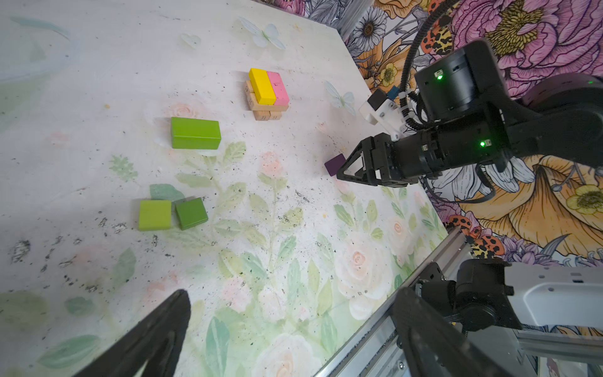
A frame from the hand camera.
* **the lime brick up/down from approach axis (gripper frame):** Up by 14 mm
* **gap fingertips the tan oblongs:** 344 mm
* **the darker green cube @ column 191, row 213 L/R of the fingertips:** Left
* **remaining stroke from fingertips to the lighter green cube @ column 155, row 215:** 138 mm
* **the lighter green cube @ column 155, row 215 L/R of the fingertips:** Left
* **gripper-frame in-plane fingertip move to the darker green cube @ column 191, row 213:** Left by 122 mm, then down by 60 mm
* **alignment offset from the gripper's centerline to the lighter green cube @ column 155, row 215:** Left by 153 mm, then down by 51 mm
